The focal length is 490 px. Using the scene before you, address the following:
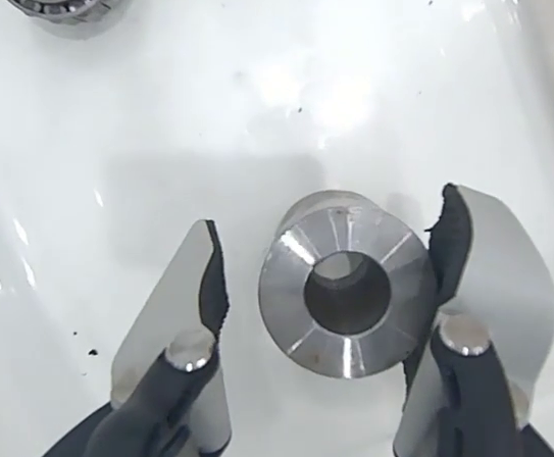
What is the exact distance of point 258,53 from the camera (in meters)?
0.14

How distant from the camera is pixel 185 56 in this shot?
0.15 meters

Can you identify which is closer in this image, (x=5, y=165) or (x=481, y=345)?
(x=481, y=345)

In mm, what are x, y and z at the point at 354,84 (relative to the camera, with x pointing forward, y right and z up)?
(143, 22, 43)

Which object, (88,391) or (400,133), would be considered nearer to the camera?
(400,133)

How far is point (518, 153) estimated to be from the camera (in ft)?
0.46

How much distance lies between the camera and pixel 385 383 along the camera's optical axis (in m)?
0.16

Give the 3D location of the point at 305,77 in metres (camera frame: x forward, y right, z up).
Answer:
(0.144, 0.008, 0.045)

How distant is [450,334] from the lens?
83mm

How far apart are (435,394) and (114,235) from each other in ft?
0.36

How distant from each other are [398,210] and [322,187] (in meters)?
0.02

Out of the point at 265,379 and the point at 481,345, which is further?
the point at 265,379

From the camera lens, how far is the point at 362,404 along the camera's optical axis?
0.16 m

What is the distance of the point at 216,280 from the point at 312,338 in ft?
0.08

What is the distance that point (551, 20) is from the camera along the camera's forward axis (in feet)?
0.41

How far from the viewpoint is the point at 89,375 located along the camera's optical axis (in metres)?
0.16

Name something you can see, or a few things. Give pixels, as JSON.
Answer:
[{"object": "steel collet", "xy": [348, 307]}]
